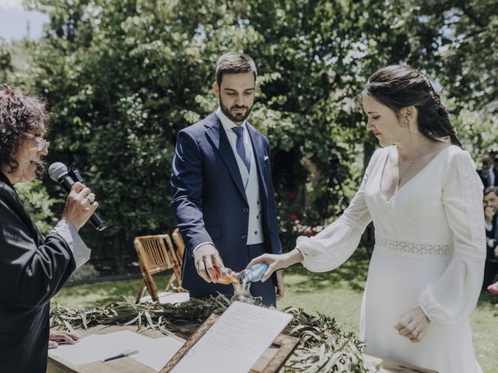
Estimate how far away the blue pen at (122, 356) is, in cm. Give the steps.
Edges: (103, 360), (138, 351)
Physical size across the line of sight: about 14.4 cm
Size in pixels = sqrt((138 - 103)^2 + (360 - 351)^2) = 36 px
Focal length: about 470 px
Distance from the camera = focal length * physical size / size in pixels = 470 * 14.4 / 36 = 188.0 cm
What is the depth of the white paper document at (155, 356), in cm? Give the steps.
Edges: (132, 356), (184, 341)
Physical size across the line of sight: about 21.3 cm
Size in pixels = sqrt((184 - 132)^2 + (356 - 341)^2) = 54 px
Distance from the camera = focal length * physical size / size in pixels = 470 * 21.3 / 54 = 185.4 cm
